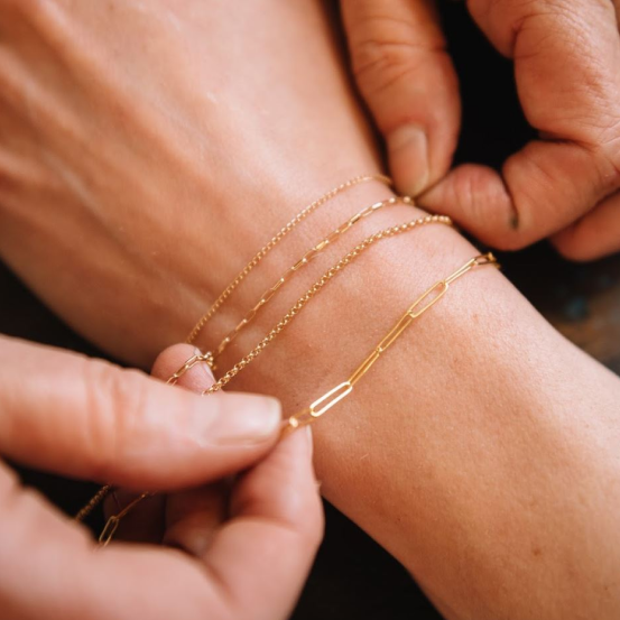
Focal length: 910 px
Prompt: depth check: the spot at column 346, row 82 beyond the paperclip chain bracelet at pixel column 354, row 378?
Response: Yep

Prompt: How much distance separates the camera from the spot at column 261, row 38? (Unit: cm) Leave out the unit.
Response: 17.6

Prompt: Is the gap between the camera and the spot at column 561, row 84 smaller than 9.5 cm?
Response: Nope

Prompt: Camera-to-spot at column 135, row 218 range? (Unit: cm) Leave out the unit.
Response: 16.9

